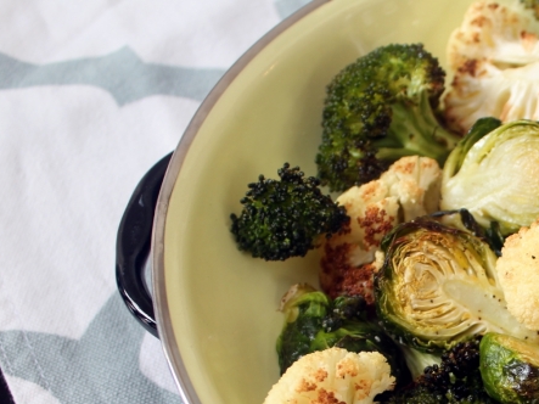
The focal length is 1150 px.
Out of pixel [119, 349] and the halved brussels sprout at [439, 287], which is closer in? Answer in a sentence.
Looking at pixel [119, 349] and the halved brussels sprout at [439, 287], what sits nearer the lens is the halved brussels sprout at [439, 287].
How far does the camera sit from the blue bowl handle at [139, 245]? Answer in a sentence.
The blue bowl handle at [139, 245] appears at a camera distance of 32.9 cm.
How much distance separates the camera from the roasted cauliflower floret at [531, 96]? Answer in a sentence.
The distance between the camera and the roasted cauliflower floret at [531, 96] comes out to 35.5 cm.
Checking: how far is pixel [288, 124] from my camera right now? Answer in a sentence.
The camera sees pixel [288, 124] at a depth of 35.1 cm.
Would you say pixel [471, 357] sits under 20 cm away from the camera?
no
Say the depth of pixel [215, 160]. Answer in a sentence.
In this image, the depth of pixel [215, 160] is roughly 32.5 cm.
